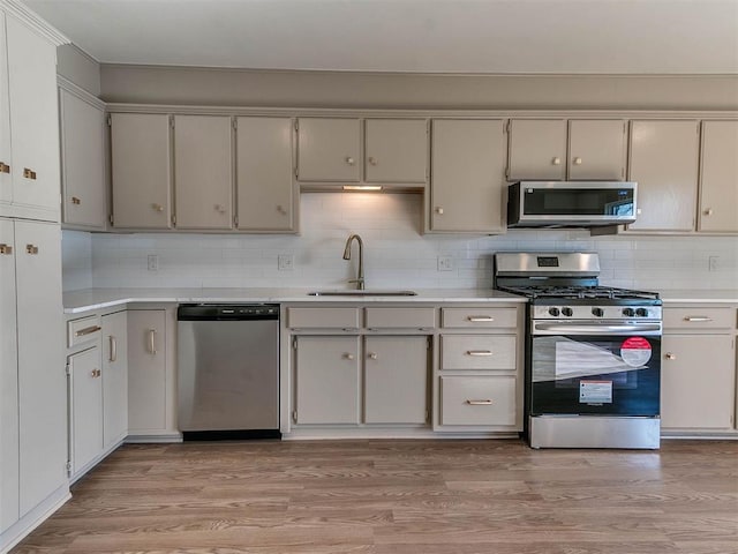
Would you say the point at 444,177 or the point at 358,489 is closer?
the point at 358,489

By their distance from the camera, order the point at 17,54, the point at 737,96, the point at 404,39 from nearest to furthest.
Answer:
the point at 17,54 < the point at 404,39 < the point at 737,96

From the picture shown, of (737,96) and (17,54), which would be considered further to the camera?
(737,96)

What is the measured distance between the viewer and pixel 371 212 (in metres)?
3.38

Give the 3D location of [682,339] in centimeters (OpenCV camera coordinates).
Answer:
(196, 39, 283)

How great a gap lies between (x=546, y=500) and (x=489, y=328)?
39.3 inches

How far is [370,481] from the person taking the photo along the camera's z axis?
233 centimetres

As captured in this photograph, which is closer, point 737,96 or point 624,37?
point 624,37

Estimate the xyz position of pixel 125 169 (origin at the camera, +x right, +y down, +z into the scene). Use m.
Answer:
(-1.60, -0.71, 2.96)

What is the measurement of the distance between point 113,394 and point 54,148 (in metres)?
1.37

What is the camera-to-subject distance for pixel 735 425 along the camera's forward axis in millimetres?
2873

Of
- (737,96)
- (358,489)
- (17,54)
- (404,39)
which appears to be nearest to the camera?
(17,54)

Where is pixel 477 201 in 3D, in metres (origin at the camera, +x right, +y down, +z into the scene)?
(0.74, -0.51, 3.08)

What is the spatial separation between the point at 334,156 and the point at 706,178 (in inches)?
99.4

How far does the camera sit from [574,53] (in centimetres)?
283

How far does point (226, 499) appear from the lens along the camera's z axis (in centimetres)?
216

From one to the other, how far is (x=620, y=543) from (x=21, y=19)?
3.23 metres

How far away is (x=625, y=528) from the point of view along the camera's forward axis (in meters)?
1.96

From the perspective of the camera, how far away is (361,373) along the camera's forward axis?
2830 millimetres

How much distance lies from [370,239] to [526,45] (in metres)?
1.60

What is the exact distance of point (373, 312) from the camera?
2.79 meters

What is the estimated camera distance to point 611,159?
3.08 meters

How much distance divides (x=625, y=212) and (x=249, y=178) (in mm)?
2484
